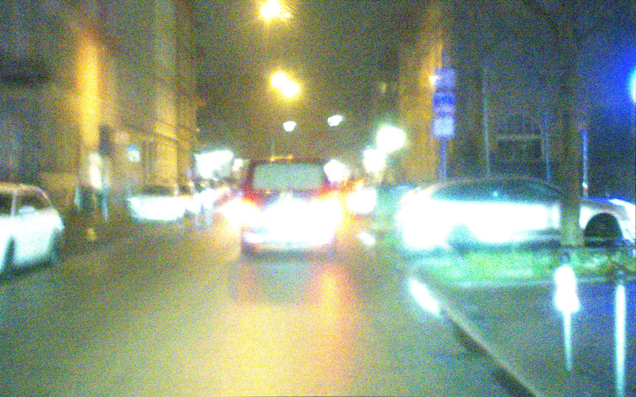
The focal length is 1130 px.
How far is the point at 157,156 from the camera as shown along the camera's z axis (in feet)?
188

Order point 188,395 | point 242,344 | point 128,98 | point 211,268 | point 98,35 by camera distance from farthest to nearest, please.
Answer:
point 128,98 → point 98,35 → point 211,268 → point 242,344 → point 188,395

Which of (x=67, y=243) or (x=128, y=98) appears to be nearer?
(x=67, y=243)

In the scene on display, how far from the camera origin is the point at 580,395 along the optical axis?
865 centimetres

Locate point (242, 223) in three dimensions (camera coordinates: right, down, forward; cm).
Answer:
(-133, 53, 2054)

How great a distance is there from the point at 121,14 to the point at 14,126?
2035cm

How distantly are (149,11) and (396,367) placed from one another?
57585mm

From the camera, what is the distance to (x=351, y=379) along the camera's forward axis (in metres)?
8.79

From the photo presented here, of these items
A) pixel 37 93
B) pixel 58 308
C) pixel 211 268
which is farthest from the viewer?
pixel 37 93

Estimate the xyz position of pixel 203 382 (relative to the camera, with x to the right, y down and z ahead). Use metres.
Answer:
(-0.86, 1.44, 8.75)

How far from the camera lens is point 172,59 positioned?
7574cm

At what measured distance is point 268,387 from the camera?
8464mm

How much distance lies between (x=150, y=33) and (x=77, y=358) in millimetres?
57314

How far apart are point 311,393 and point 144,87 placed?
56.1m

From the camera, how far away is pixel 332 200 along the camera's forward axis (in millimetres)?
20761

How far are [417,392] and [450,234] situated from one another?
13.4 meters

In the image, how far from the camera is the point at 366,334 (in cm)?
1157

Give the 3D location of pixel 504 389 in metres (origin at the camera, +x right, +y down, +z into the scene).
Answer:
(1.45, 1.49, 8.72)

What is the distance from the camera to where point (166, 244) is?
4070 centimetres

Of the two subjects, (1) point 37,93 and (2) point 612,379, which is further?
(1) point 37,93

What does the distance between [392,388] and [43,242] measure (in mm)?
12047

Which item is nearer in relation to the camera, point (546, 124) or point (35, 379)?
point (35, 379)

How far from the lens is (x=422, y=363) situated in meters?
9.80
